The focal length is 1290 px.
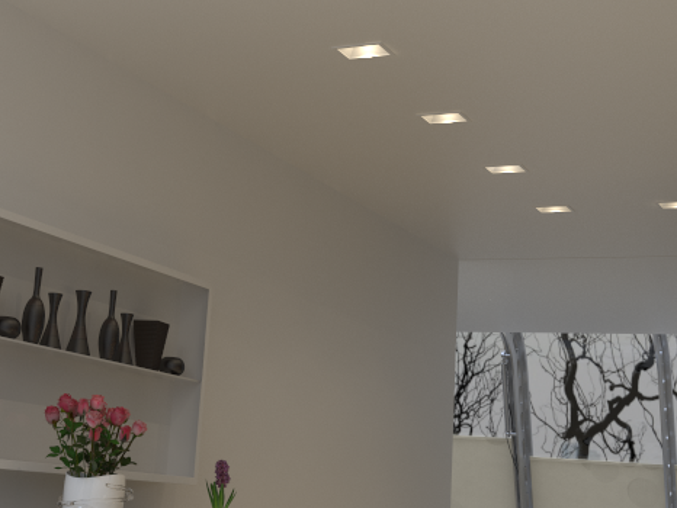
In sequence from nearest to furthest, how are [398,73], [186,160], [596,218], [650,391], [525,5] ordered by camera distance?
[525,5] < [398,73] < [186,160] < [596,218] < [650,391]

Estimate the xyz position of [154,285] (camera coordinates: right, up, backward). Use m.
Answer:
(-0.80, -0.14, -5.58)

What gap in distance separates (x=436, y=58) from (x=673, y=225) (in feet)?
10.9

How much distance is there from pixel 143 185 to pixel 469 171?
2107 mm

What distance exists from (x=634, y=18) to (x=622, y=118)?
1276mm

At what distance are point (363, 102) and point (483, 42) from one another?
3.23ft

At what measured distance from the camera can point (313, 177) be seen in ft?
24.5

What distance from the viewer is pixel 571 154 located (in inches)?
264

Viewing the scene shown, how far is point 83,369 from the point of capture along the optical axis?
16.7 ft

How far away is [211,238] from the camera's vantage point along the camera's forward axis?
6.38 meters

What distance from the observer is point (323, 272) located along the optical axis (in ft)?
24.8

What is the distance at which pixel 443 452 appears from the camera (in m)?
9.35

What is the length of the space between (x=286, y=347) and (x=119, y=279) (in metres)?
1.94

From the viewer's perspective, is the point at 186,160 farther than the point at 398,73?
Yes

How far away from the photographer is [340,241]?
25.6 ft

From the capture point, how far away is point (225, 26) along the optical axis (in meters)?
5.09

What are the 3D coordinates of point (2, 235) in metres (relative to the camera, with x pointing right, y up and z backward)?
(-1.23, 0.06, -4.63)

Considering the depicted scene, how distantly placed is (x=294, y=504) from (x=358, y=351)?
3.93 feet

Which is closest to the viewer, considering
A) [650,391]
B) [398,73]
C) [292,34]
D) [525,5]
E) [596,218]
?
[525,5]

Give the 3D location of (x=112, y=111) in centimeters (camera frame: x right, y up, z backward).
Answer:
(-100, 63, -560)

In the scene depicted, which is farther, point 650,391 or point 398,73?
point 650,391

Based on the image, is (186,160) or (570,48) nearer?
(570,48)

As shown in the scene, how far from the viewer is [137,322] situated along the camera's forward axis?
5449 mm
